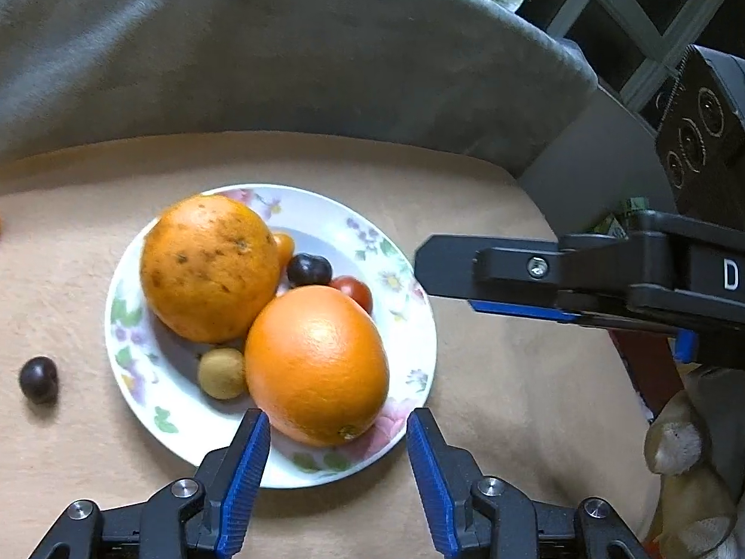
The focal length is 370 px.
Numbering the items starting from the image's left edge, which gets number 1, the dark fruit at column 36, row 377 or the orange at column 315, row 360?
the dark fruit
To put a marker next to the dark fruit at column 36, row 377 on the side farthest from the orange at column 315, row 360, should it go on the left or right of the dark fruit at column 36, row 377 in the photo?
left
